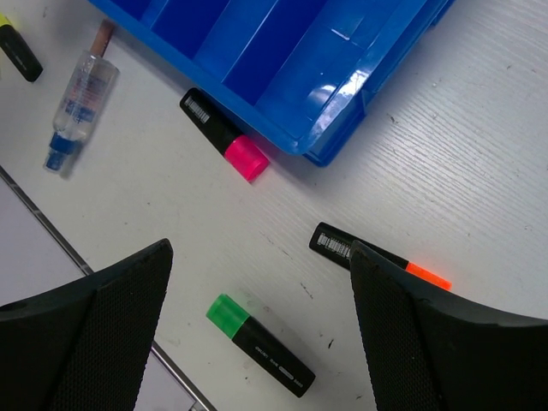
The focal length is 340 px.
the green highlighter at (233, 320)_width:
26 mm
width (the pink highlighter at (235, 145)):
27 mm
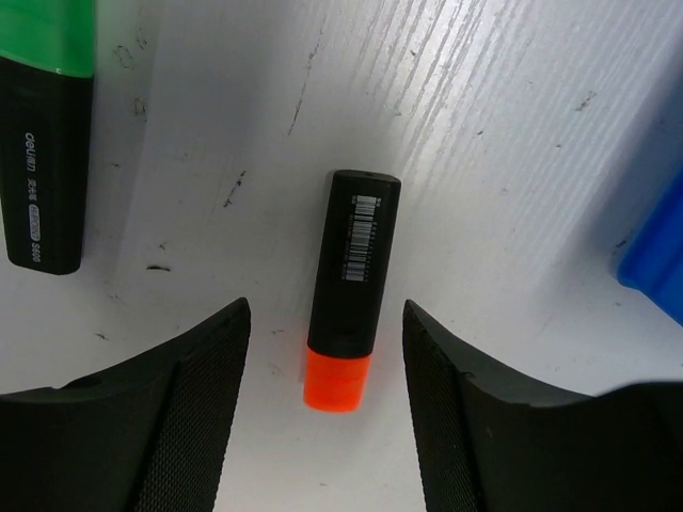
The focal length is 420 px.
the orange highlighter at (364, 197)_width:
25 mm
